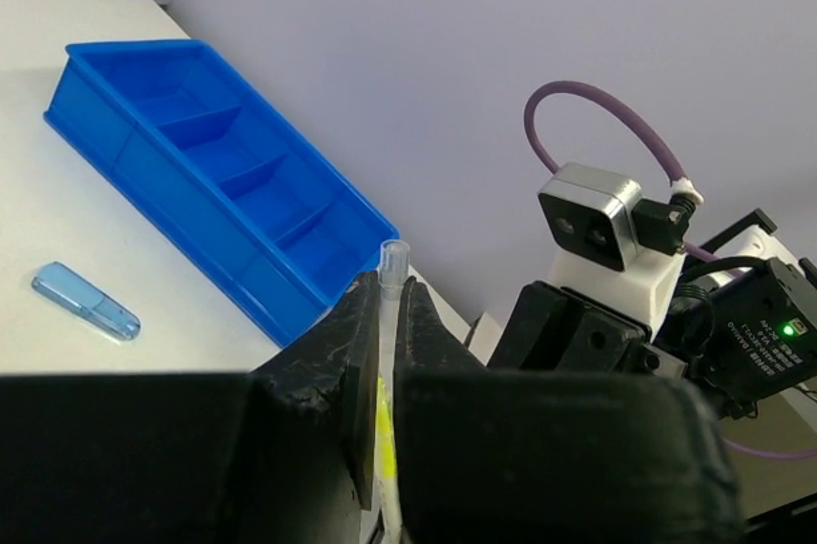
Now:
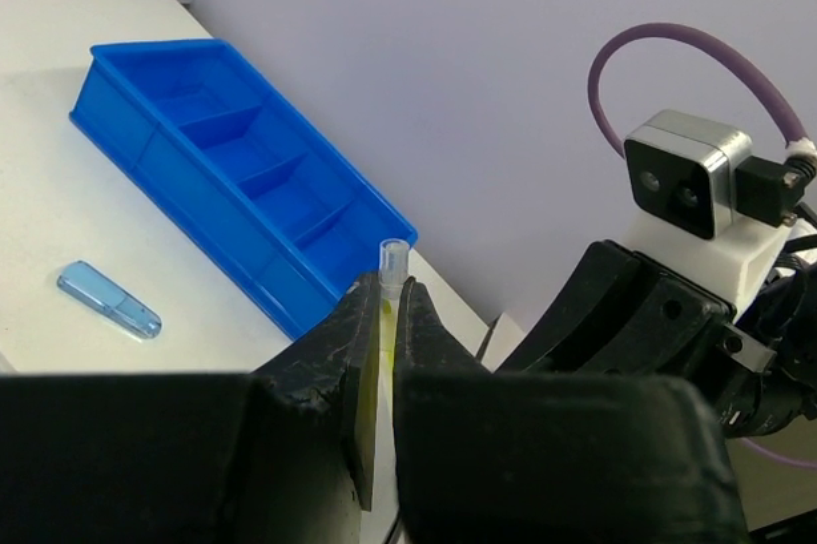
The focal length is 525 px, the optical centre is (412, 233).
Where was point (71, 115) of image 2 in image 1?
[45, 114]
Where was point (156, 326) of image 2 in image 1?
[135, 327]
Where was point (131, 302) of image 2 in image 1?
[108, 303]
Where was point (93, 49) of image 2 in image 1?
[69, 49]
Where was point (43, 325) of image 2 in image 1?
[17, 327]
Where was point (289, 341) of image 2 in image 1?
[275, 341]
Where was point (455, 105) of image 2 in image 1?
[435, 107]
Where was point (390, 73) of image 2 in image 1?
[370, 75]
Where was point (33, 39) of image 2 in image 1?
[6, 37]
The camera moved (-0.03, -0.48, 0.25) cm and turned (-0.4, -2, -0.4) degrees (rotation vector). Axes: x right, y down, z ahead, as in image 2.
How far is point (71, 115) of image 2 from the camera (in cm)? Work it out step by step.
Match in image 1: (45, 114)
Lens distortion: small
Corrected for the turn = (45, 114) rotated by (0.4, 2, 0.4) degrees = (72, 111)
Disparity in y = 111 - 115 = -4 px, too small to triangulate
Estimated depth: about 51.0 cm
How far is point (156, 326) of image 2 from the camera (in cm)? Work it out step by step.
Match in image 1: (135, 327)
Lens distortion: small
Corrected for the turn = (135, 327) rotated by (0.4, 2, 0.4) degrees = (158, 320)
Disparity in y = 320 - 326 = -6 px, too small to triangulate
Estimated depth: about 42.5 cm
